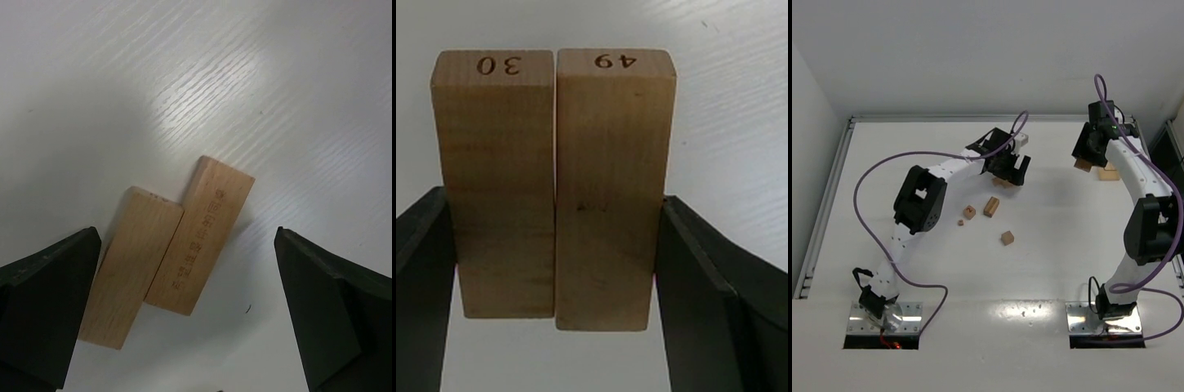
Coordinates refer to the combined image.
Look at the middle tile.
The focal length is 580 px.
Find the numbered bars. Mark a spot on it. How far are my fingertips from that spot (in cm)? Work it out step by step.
Where the fingertips would meet: at (553, 205), depth ~ 14.9 cm
Numbered bars: at (502, 189), depth ~ 12.8 cm
Forward = object depth - fingertip depth = 12.8 - 14.9 = -2.1 cm
Right of the fingertips ~ -1.1 cm
Down from the fingertips ~ -0.6 cm
Total distance = sqrt(forward**2 + right**2 + down**2) = sqrt((-2.1)**2 + (-1.1)**2 + (-0.6)**2) = 2.4 cm
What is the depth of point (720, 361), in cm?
8.4
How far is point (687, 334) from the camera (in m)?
0.107
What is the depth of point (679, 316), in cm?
11.2
